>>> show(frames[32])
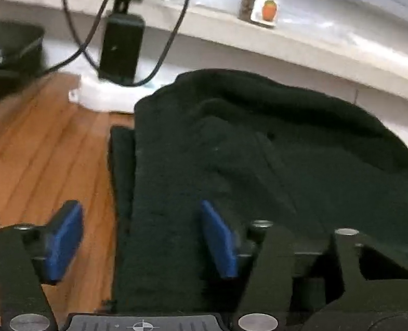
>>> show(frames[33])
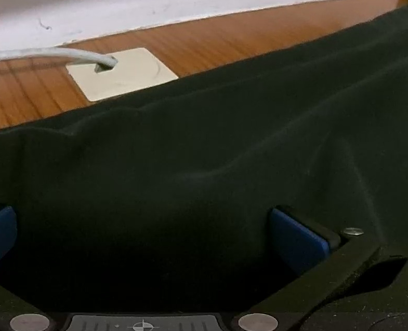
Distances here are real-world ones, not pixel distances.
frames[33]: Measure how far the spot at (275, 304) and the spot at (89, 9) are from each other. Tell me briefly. ~28.0 cm
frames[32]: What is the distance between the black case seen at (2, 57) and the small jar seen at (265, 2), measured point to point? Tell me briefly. 28.0 cm
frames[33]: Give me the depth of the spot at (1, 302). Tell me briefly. It's roughly 6.6 cm from the lens.
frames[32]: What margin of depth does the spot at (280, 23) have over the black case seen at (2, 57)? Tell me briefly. by 15.2 cm
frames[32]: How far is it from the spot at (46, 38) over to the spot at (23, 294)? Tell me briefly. The distance is about 41.9 cm.
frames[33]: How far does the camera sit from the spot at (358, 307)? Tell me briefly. 6.7 cm.
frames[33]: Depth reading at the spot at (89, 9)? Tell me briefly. It's roughly 28.5 cm from the lens.
